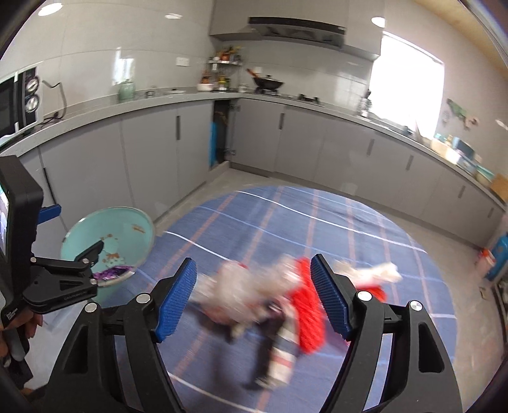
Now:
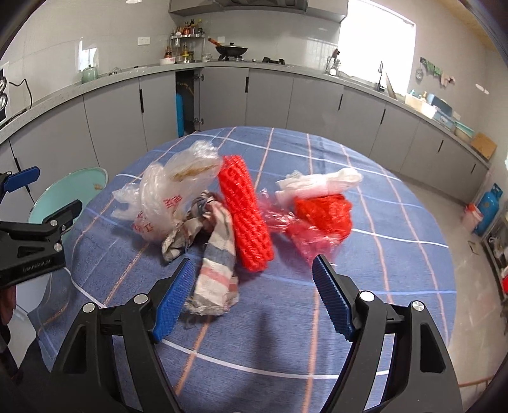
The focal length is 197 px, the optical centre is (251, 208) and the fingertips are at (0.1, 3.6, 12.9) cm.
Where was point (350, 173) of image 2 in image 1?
[391, 274]
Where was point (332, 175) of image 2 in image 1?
[375, 271]
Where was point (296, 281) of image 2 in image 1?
[335, 356]
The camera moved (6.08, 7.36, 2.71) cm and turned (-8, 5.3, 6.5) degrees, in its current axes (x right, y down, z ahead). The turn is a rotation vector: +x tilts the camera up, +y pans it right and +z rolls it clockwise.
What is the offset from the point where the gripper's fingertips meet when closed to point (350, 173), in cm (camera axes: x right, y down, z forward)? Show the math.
Same point in image 1: (391, 274)
Lens distortion: too large to triangulate
Depth by eye ≈ 20.5 cm
Right of the camera ≈ 11.6 cm
Down from the camera ≈ -4.0 cm
Offset = (right, down, depth) - fingertips = (11.6, -4.0, 20.5) - (0.1, 3.6, 12.9) = (11.5, -7.6, 7.6) cm
Between the fingers? no
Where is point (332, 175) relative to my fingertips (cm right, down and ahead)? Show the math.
Same point in image 1: (375, 271)
Lens distortion: too large to triangulate
Depth by eye ≈ 21.6 cm
Right of the camera ≈ 9.6 cm
Down from the camera ≈ -3.9 cm
Offset = (right, down, depth) - fingertips = (9.6, -3.9, 21.6) - (0.1, 3.6, 12.9) = (9.5, -7.5, 8.7) cm
Between the fingers? no
